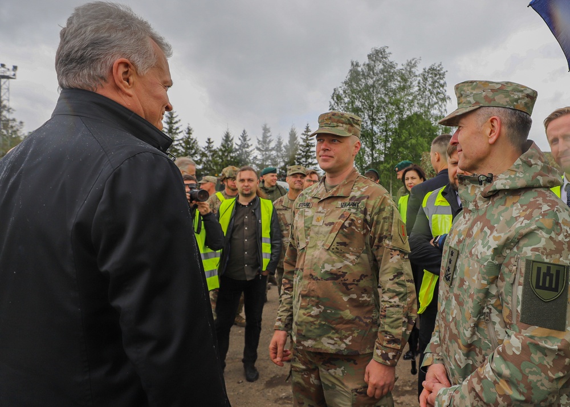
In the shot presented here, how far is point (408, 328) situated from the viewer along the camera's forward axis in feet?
7.20

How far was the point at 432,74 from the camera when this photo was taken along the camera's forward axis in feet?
87.8

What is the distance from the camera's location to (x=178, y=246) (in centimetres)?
109

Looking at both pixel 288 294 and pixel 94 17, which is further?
pixel 288 294

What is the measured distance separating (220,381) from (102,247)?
0.54m

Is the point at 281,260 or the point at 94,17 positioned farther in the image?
the point at 281,260

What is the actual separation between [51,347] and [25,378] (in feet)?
0.45

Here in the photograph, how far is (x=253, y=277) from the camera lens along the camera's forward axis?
4336 mm

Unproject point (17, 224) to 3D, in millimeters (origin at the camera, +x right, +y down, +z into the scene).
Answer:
(-788, 61, 1094)

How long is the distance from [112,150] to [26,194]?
0.95ft

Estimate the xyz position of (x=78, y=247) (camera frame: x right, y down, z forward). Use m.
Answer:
(-0.58, 0.12, 1.04)

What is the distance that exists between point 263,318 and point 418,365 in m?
2.85

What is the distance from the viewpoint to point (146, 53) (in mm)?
1341

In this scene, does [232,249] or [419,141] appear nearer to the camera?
[232,249]

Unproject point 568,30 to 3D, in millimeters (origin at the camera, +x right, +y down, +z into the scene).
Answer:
(1384, -846, 1813)

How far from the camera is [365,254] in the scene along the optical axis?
2.36 metres

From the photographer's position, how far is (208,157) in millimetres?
43031

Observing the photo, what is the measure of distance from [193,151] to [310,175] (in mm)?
33581

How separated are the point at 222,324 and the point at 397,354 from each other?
2502mm

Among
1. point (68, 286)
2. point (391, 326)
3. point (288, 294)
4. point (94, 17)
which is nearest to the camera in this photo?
point (68, 286)

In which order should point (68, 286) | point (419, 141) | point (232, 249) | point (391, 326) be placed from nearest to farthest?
point (68, 286)
point (391, 326)
point (232, 249)
point (419, 141)

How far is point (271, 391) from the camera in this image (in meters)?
3.96

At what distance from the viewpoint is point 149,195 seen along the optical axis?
3.48ft
